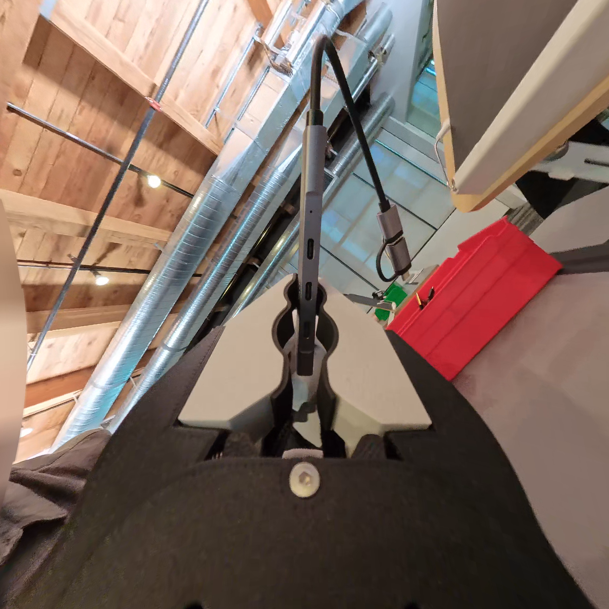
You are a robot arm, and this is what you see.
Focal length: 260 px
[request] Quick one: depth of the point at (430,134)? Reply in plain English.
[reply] From the lens, the point at (430,134) is about 4.46 meters away.
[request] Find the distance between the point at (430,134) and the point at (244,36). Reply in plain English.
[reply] Taking depth into account, the point at (430,134) and the point at (244,36) are 3.42 meters apart.
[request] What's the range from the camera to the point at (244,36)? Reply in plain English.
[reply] The point at (244,36) is at a depth of 2.50 meters.
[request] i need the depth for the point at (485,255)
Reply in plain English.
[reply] The point at (485,255) lies at roughly 0.36 meters from the camera.
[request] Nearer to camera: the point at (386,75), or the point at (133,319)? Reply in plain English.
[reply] In this photo, of the point at (386,75) and the point at (133,319), the one closer to the camera is the point at (133,319).
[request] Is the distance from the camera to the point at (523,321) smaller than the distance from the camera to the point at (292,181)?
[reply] Yes
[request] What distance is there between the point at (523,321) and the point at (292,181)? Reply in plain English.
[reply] The distance of the point at (523,321) from the point at (292,181) is about 3.60 meters.
